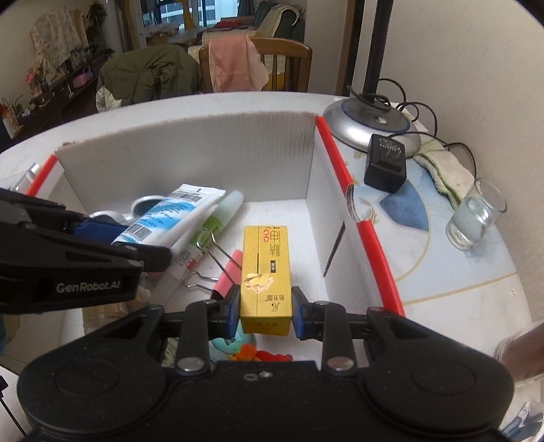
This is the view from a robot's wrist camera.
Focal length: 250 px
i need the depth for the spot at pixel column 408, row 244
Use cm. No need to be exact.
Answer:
26
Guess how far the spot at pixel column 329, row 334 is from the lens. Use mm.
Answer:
73
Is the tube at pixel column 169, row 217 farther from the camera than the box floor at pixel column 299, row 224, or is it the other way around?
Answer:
box floor
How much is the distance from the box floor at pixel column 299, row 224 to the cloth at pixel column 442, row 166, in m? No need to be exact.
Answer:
0.27
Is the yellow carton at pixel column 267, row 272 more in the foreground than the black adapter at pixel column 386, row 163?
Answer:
Yes
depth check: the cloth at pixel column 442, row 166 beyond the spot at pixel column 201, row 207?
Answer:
Yes
